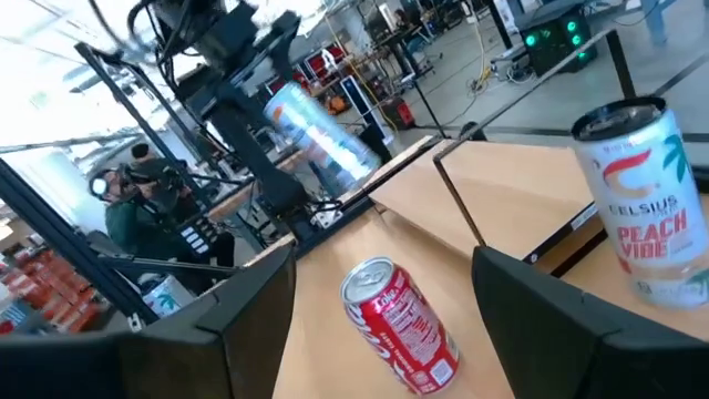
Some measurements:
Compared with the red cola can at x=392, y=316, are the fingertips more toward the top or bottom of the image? top
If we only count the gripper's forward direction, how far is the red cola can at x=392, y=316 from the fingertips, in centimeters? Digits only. 14.3
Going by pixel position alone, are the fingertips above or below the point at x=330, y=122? below
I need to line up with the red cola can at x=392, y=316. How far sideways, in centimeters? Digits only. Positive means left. -2.0
